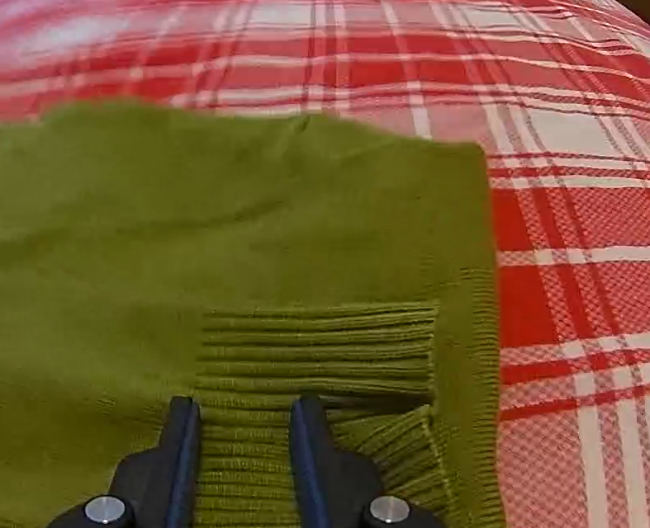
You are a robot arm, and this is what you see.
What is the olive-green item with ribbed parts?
a folded knit garment

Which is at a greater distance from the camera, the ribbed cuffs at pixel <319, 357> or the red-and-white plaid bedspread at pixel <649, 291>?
The red-and-white plaid bedspread.

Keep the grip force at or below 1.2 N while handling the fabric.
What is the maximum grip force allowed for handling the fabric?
The grip force must not exceed 1.2 N.

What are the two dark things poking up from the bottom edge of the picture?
gripper fingers

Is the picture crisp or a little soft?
a little soft

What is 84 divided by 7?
12

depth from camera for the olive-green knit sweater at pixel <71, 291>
About 14.3 centimeters.

